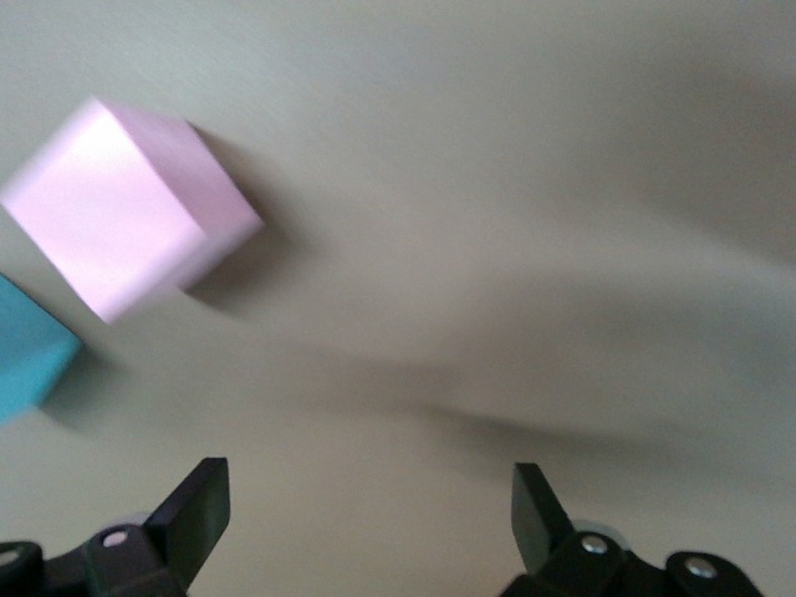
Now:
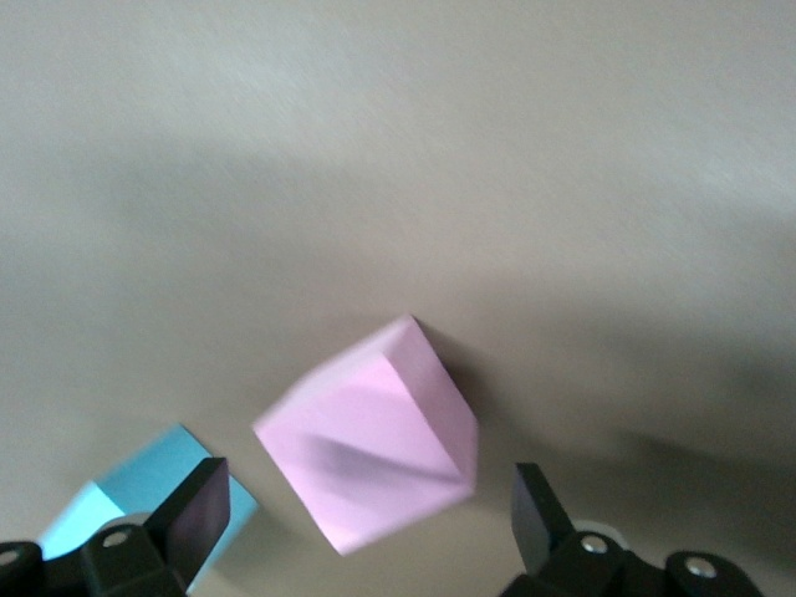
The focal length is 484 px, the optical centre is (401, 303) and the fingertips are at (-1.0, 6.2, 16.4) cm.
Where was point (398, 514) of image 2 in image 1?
[141, 262]
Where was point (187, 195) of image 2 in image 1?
out of view
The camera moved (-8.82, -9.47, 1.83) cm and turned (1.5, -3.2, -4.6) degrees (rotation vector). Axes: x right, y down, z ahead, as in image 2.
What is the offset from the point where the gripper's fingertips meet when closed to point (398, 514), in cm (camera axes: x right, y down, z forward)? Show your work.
In image 1: (141, 262)
Lens distortion: small
With the camera's turn undone = (141, 262) rotated by (-1.5, 3.2, 4.6) degrees = (179, 257)
Shift in y = 257 − 514 = -257 px
Pixels from centre = 257 − 303 = -46 px
Depth = (focal length × move down − pixels from centre × move ahead) ÷ shift = (484 × (-9.47) − (-46) × 1.83) ÷ (-257) = (-4583.48 − (-84.18)) ÷ (-257) = -4499.3 ÷ (-257) = 17.5 cm
Right of the camera = (x − centre x) × depth ÷ focal length = (398 − 401) × 17.5 ÷ 484 = -0.1 cm
Down from the camera = (y − centre y) × depth ÷ focal length = (514 − 303) × 17.5 ÷ 484 = 7.6 cm
Offset = (right, down, depth) − fingertips = (-0.1, 7.6, 17.5) − (-1.0, 6.2, 16.4) = (0.9, 1.4, 1.1) cm
Between the fingers? maybe
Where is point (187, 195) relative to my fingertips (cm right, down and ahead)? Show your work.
In image 1: out of view, so can't triangulate
Estimated depth ≈ 23.2 cm
Right of the camera = (x − centre x) × depth ÷ focal length = (187 − 401) × 23.2 ÷ 484 = -10.3 cm
Down from the camera = (y − centre y) × depth ÷ focal length = (195 − 303) × 23.2 ÷ 484 = -5.2 cm
Offset = (right, down, depth) − fingertips = (-10.3, -5.2, 23.2) − (-1.0, 6.2, 16.4) = (-9.3, -11.4, 6.8) cm
Between the fingers? no
